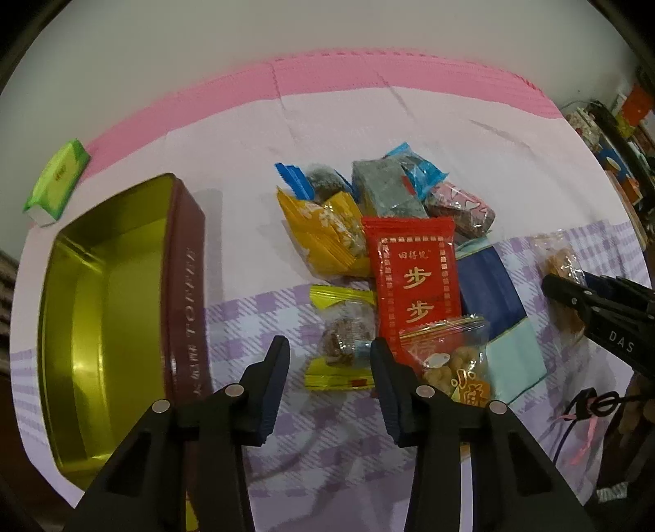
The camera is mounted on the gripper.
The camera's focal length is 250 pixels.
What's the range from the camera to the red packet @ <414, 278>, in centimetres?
I'd estimate 13.8 cm.
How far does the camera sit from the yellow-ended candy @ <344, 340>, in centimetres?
The camera is 12.8 cm from the yellow-ended candy @ <344, 340>.
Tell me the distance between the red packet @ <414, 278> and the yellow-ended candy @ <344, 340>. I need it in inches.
I'd say 2.1 in.
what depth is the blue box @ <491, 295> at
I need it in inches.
Its depth is about 5.6 in.
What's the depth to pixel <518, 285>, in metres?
Depth: 0.157 m.
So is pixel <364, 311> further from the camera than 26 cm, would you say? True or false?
false
